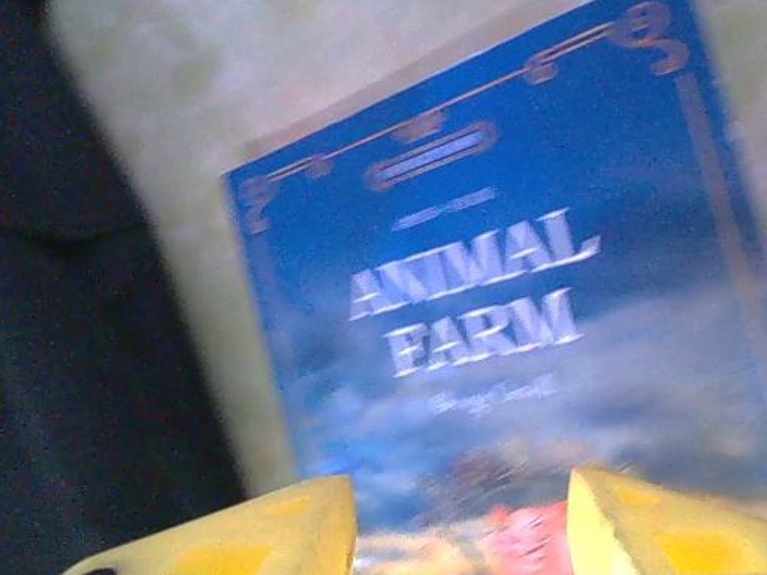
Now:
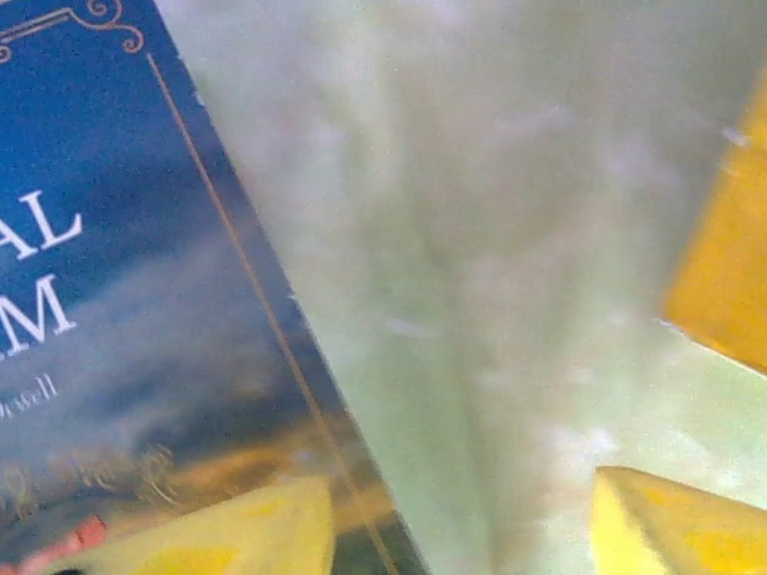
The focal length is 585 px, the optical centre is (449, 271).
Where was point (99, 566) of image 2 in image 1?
on the gripper
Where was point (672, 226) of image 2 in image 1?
out of view
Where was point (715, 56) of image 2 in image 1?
out of view
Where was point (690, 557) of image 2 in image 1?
on the gripper
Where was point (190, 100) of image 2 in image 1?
moved
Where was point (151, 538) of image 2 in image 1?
on the gripper
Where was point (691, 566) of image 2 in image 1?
on the gripper
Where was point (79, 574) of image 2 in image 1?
on the gripper
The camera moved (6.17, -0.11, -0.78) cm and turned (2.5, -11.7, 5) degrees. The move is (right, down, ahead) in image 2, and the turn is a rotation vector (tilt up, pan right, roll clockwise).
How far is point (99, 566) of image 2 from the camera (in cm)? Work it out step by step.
Same point in image 1: it moves with the camera, so can't triangulate
Estimated depth ≈ 6.5 cm
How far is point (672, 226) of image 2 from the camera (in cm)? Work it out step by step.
Same point in image 1: out of view, so can't triangulate
Estimated depth ≈ 12.4 cm
